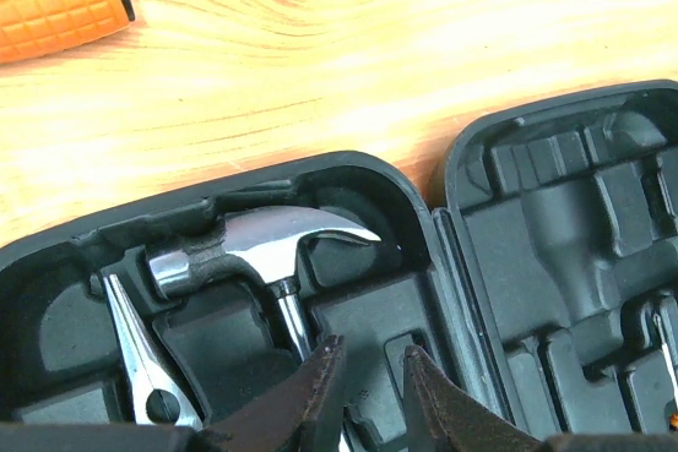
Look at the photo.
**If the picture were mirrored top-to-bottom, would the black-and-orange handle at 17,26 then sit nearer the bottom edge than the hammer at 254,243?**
yes

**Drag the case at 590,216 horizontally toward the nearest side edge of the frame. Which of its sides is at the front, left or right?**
right

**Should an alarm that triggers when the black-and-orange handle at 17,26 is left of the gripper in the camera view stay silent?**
no

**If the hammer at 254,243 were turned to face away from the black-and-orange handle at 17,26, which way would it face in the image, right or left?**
right

